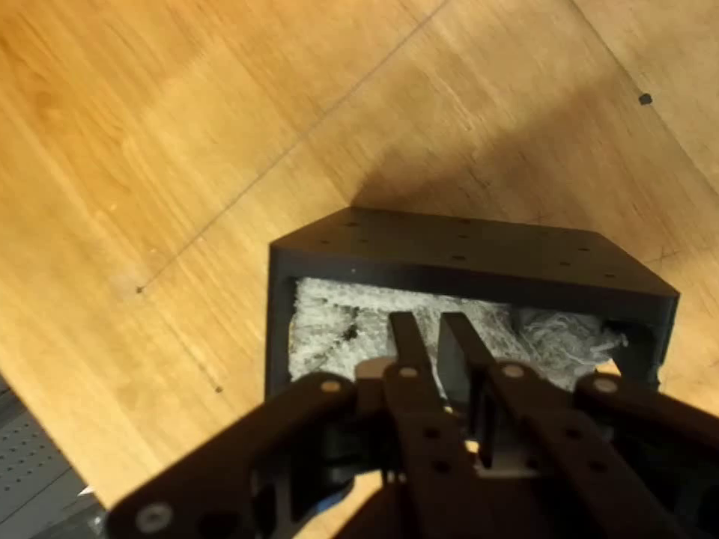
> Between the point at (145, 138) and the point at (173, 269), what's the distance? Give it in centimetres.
The distance is about 8.4 cm.
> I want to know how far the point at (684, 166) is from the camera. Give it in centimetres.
Depth: 28.1 cm.
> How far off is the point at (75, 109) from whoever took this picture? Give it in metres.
0.343 m.
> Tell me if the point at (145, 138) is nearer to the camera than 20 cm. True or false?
False.
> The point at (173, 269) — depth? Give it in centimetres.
35.5 cm.
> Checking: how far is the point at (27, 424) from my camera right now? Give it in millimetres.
It's about 995 mm away.
